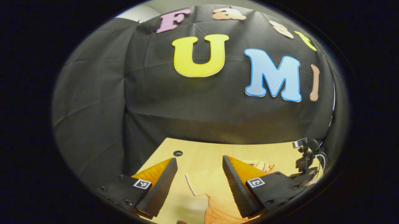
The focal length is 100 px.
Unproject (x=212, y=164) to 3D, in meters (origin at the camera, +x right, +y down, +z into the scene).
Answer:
(0.071, 0.310, 0.475)

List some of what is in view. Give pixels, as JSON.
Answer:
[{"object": "stand", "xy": [306, 155]}]

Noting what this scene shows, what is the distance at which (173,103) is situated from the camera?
2.061 feet

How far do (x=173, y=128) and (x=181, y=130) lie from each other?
0.069 m

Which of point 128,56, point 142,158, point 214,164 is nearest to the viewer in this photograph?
point 214,164

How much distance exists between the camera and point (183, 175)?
0.394m

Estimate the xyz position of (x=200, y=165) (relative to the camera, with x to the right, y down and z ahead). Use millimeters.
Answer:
(5, 312, 473)

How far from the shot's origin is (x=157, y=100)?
640mm

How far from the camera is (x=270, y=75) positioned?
45.4 centimetres

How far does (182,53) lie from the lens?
535 millimetres

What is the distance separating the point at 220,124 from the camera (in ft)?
2.030

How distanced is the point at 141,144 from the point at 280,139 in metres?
1.217

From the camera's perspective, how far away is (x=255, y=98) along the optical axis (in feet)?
1.738

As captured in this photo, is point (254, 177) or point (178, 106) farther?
point (178, 106)

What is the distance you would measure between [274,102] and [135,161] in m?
1.371

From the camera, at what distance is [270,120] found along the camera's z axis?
545 mm

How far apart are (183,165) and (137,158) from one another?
0.711 metres

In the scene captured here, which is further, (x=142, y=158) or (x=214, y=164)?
(x=142, y=158)
